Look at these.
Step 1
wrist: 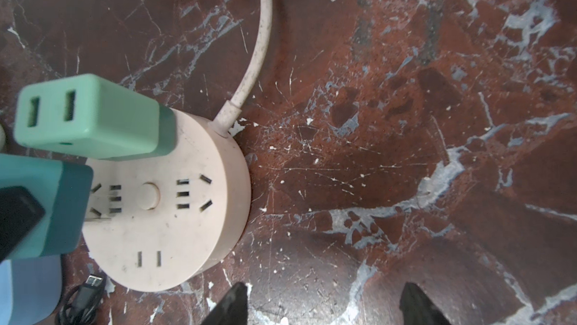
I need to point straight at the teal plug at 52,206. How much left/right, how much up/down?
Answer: Left by 12.0 cm, up by 1.9 cm
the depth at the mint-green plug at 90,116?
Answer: 9.6 cm
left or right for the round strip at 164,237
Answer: Left
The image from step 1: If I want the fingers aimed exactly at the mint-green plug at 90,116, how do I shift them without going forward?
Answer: Left by 9.0 cm, up by 5.7 cm
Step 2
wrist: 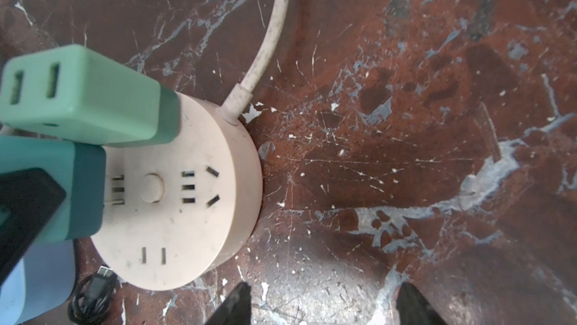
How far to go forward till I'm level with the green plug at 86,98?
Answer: 2.2 cm
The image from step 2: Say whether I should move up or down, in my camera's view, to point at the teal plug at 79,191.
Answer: Up
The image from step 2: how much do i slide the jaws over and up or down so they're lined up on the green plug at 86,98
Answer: Left by 7.9 cm, up by 6.7 cm
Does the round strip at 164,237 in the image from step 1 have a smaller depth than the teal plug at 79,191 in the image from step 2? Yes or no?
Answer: No
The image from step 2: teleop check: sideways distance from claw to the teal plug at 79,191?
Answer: Left by 10.6 cm
